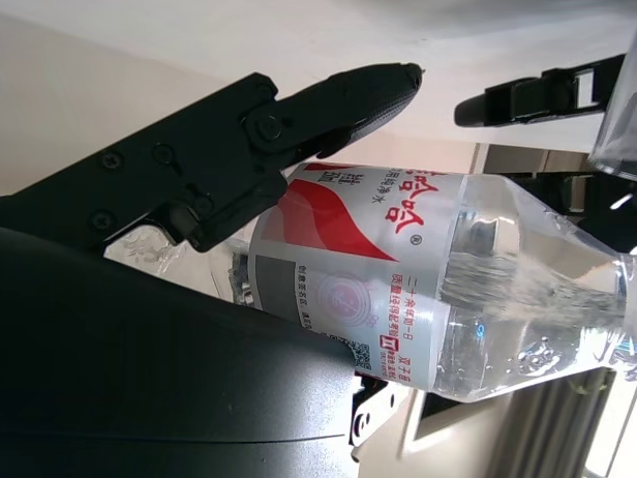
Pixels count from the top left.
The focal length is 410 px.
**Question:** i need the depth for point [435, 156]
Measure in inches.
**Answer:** It's roughly 41.4 inches from the lens.

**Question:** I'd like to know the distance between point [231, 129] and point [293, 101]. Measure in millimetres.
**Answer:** 16 millimetres

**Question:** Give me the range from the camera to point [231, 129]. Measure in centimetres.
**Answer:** Depth: 8.4 centimetres.

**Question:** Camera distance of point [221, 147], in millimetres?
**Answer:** Estimated at 82 millimetres.

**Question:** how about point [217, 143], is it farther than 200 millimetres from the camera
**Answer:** Nope.

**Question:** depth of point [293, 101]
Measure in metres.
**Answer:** About 0.089 metres from the camera.

